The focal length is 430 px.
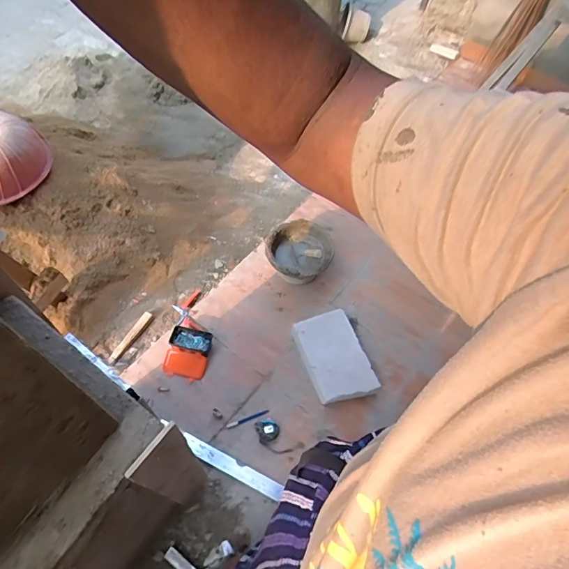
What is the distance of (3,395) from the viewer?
0.396 metres

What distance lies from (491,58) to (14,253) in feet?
7.919

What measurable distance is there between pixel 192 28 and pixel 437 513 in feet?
0.951

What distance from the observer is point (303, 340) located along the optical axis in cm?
153.7

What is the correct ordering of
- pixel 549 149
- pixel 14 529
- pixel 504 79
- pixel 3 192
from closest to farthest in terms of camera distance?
pixel 549 149 < pixel 14 529 < pixel 3 192 < pixel 504 79

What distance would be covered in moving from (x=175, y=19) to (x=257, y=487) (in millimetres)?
1346

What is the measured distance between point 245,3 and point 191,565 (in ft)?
4.412

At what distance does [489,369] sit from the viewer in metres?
0.230

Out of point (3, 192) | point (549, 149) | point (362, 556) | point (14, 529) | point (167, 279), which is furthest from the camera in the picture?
point (167, 279)

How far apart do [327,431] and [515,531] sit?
1.307 meters

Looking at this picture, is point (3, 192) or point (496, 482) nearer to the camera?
point (496, 482)

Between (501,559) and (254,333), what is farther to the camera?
(254,333)

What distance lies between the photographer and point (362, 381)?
1.466 m

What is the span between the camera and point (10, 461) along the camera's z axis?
459 millimetres

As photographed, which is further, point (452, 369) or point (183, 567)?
point (183, 567)

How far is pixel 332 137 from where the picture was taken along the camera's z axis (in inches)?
10.86

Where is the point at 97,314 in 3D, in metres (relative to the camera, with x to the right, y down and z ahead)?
(-0.678, 0.110, 1.580)

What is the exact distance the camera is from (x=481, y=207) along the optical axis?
22.2 centimetres

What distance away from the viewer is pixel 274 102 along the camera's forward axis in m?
0.264

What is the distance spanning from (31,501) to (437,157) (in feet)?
1.997

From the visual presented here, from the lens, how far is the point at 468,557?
8.56 inches

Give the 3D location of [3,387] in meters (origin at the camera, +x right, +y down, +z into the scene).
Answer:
(-0.251, 0.092, 0.389)

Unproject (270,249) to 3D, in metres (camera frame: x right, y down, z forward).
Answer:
(-0.053, -0.130, 1.601)
